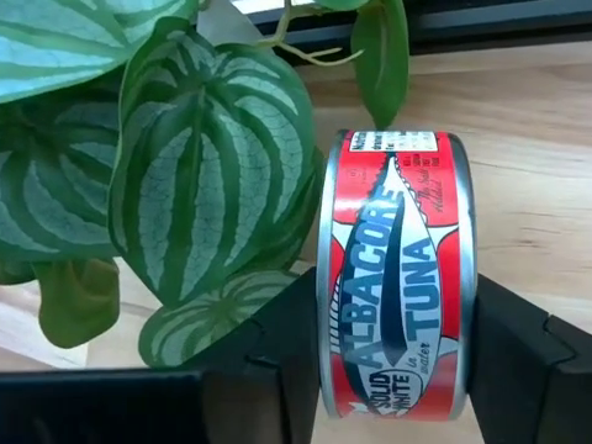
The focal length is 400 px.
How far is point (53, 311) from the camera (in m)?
0.124
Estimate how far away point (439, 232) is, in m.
0.087
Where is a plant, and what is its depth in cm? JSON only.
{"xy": [143, 159], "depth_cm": 9.9}
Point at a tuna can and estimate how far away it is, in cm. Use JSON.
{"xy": [396, 291], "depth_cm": 8.5}
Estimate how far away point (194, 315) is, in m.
0.122
